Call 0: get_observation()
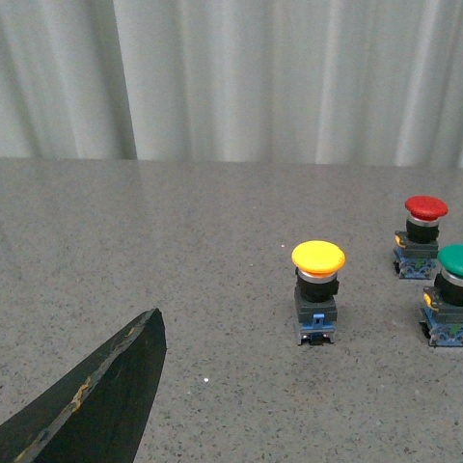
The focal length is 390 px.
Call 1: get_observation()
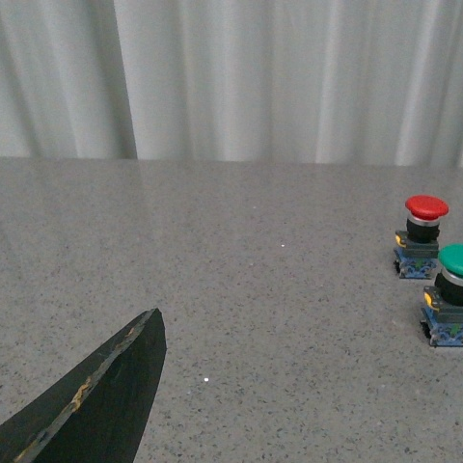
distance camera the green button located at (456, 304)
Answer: 286 millimetres
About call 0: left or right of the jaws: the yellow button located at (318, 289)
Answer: Right
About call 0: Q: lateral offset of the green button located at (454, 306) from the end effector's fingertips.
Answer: 126 millimetres to the right
